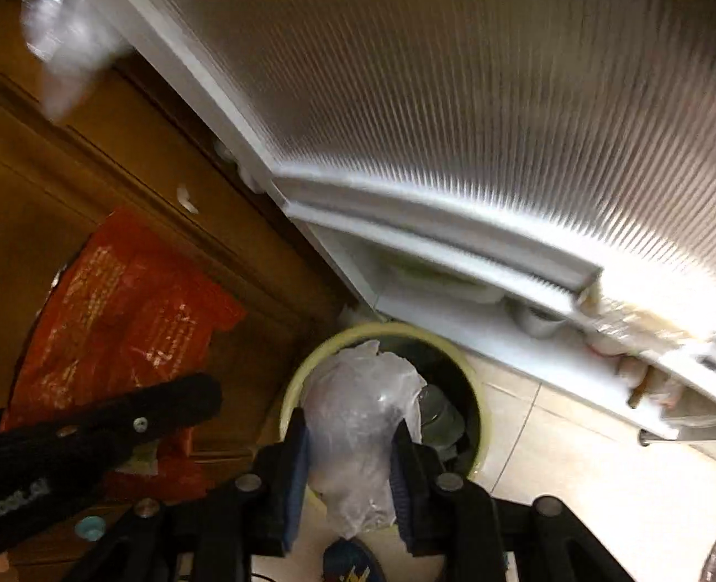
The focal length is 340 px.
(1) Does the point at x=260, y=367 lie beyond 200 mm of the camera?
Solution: Yes.
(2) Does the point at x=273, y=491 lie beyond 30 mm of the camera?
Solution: Yes.
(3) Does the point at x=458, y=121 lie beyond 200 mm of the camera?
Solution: No.
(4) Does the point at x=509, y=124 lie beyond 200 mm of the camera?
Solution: No.
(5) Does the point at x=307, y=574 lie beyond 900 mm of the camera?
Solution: No.
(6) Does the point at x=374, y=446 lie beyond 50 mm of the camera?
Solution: Yes.
